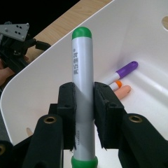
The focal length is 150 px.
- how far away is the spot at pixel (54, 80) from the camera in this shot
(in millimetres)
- 240 millimetres.
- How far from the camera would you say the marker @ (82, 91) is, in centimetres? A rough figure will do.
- 9 centimetres.
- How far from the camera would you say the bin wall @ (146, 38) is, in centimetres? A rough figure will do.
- 27 centimetres.
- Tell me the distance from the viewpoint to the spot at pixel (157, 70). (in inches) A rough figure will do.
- 11 inches.
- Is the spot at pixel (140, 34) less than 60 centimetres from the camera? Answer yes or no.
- Yes.
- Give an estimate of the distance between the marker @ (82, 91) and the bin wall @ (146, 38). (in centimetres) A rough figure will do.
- 22 centimetres.
